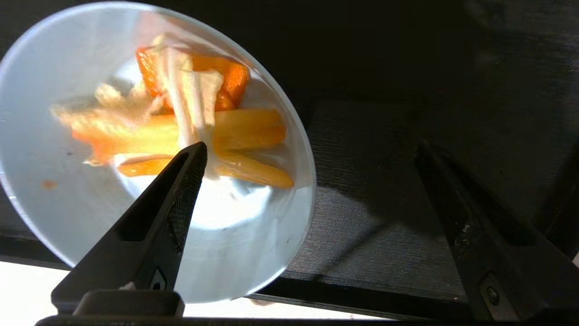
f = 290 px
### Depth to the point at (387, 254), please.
16.7 cm

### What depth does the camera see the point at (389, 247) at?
16.7 cm

